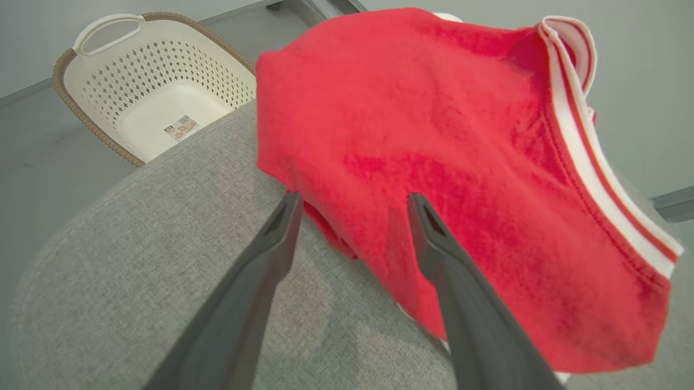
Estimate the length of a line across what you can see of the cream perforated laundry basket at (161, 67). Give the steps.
Real span ~ 25.0 cm
Opposite edges: (78, 117), (215, 36)
Span in pixels = sqrt((215 - 78)**2 + (117 - 36)**2) = 159 px
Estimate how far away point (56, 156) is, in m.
0.44
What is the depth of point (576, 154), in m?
0.13
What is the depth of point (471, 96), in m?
0.16
